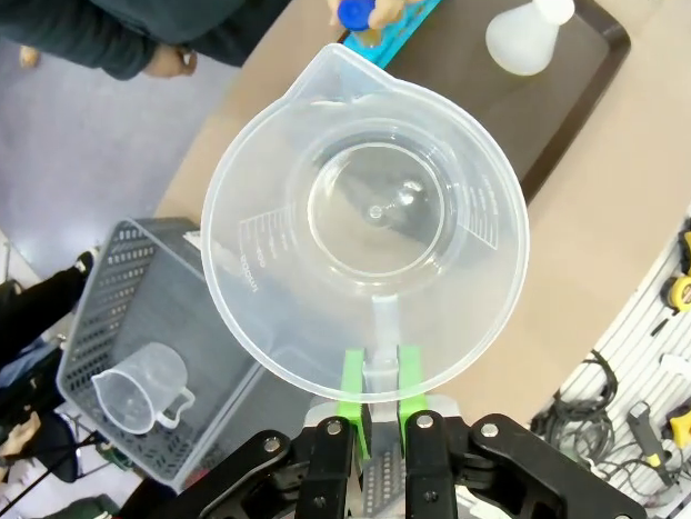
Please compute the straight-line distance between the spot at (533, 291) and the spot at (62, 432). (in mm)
1781 mm
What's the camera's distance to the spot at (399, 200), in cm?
19.2 cm
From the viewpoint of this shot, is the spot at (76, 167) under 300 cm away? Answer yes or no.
yes
